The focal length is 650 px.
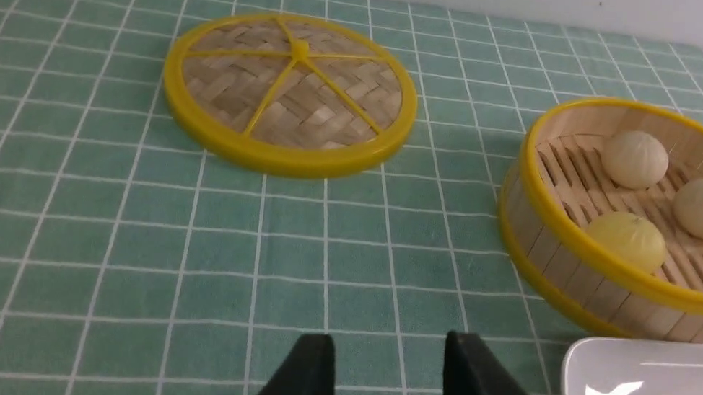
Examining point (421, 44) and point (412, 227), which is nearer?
point (412, 227)

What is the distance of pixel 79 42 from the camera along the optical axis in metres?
0.591

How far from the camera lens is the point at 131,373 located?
1.223 ft

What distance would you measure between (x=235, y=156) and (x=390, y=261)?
0.477 ft

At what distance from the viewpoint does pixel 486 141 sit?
1.996 ft

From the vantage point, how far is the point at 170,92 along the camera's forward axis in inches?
20.85

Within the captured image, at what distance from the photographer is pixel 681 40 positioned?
2.763 ft

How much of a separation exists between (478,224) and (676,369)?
0.173 meters

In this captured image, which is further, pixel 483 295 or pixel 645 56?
pixel 645 56

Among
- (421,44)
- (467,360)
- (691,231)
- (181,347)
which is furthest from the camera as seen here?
(421,44)

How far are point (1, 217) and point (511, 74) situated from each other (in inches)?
20.07

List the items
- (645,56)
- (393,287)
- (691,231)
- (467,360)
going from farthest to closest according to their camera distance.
1. (645,56)
2. (691,231)
3. (393,287)
4. (467,360)

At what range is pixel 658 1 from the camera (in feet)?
2.617

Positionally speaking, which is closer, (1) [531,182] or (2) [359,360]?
(2) [359,360]

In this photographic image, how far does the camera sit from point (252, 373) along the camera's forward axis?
0.386 metres

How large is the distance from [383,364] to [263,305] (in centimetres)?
8.6

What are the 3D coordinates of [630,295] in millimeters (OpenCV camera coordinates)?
(185, 65, 429)

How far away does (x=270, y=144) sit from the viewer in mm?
513

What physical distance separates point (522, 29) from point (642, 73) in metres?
0.151

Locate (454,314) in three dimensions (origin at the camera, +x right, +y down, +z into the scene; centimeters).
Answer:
(7.1, 8.2, 45.0)

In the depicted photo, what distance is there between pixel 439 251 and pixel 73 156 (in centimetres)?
28.1

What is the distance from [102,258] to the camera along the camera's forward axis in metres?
0.426

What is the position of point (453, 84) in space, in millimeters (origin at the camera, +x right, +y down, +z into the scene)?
(105, -116, 670)
